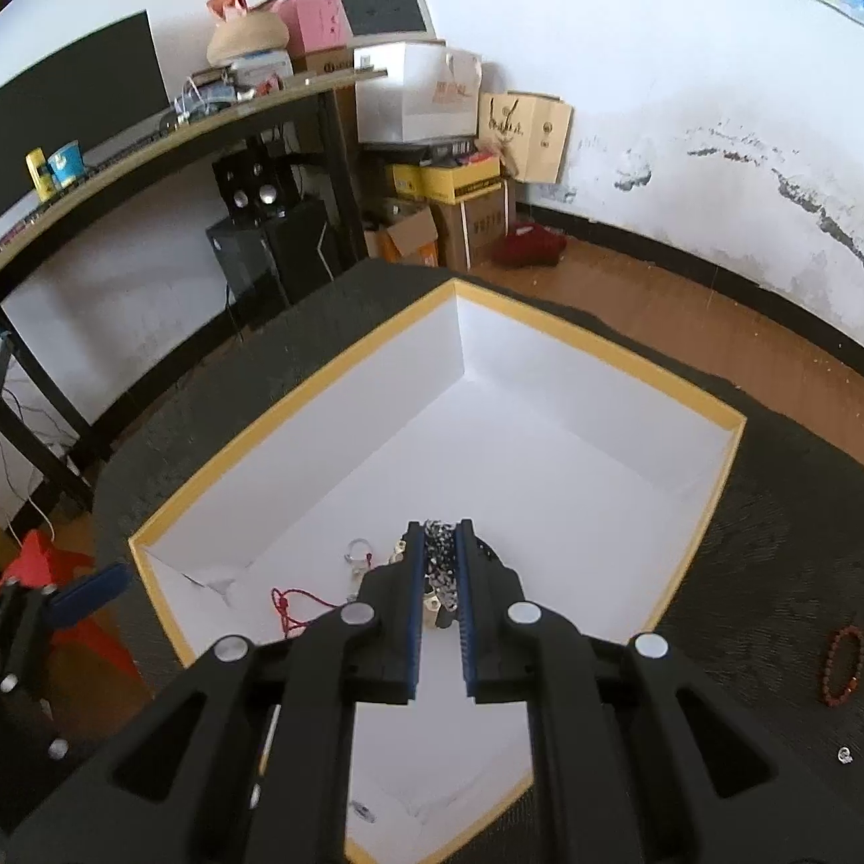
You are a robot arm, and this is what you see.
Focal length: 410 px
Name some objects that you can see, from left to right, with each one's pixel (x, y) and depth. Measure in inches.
1. black speaker: [245, 257], 37.4 in
2. black speaker: [255, 189], 31.9 in
3. red cord bracelet: [278, 597], 10.6 in
4. black speaker: [302, 242], 36.5 in
5. cardboard box: [413, 238], 42.7 in
6. cardboard box: [467, 228], 47.7 in
7. cardboard box: [528, 131], 42.3 in
8. white box: [597, 473], 12.0 in

